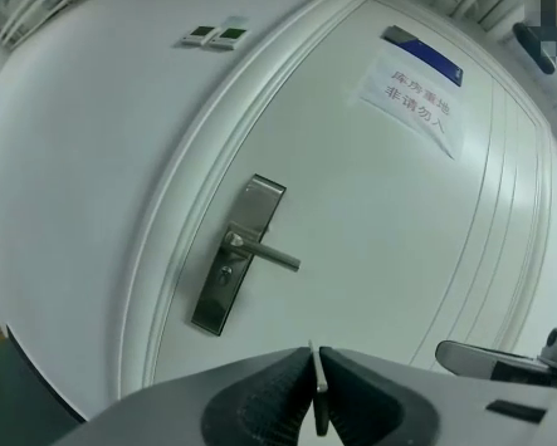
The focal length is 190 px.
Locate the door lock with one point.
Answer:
(237, 259)

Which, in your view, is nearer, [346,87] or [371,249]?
[371,249]

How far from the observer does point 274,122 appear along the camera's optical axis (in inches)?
15.80

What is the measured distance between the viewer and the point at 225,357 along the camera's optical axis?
34.4 centimetres

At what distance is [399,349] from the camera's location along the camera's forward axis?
0.31 metres

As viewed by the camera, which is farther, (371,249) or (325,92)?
(325,92)

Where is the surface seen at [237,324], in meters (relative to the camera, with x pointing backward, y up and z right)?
(-0.352, -0.204, -0.090)

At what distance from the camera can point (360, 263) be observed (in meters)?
0.35

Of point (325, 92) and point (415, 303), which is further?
point (325, 92)

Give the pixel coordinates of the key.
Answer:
[321, 388]

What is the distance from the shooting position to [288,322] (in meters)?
0.34

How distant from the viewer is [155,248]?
1.205ft

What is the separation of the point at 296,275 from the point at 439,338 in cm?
39.9

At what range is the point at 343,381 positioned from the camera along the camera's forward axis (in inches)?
2.55

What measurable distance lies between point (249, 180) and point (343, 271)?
26.3 centimetres

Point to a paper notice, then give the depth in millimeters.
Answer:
(414,94), 387 millimeters

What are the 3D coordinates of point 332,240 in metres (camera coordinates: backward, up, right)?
(-0.360, -0.033, 0.105)

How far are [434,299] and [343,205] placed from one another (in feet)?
1.01

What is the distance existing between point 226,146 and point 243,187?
0.322ft

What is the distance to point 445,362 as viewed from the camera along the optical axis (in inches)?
4.02
